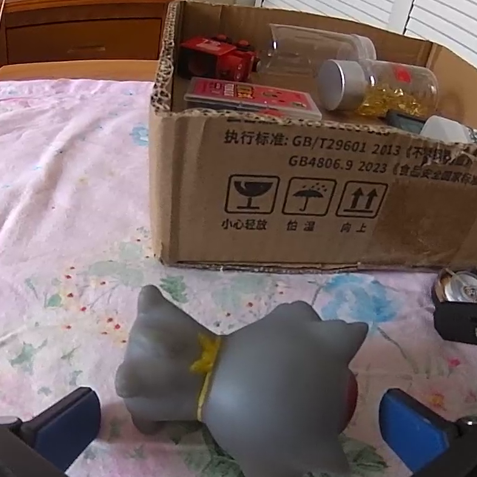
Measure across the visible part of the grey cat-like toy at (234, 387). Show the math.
Physical size ≈ 7.1 cm
Endpoints: (117, 370), (355, 406)
Size in the image = √((355 - 117)² + (406 - 370)²) = 241 px
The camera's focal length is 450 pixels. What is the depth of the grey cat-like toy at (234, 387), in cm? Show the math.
Distance from the camera = focal length · physical size / size in the image = 450 · 7.1 / 241 = 13.3 cm
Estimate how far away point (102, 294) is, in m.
0.185
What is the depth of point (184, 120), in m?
0.148
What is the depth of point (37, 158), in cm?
25.3
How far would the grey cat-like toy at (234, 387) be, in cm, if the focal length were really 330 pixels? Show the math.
Distance from the camera = focal length · physical size / size in the image = 330 · 7.1 / 241 = 9.7 cm
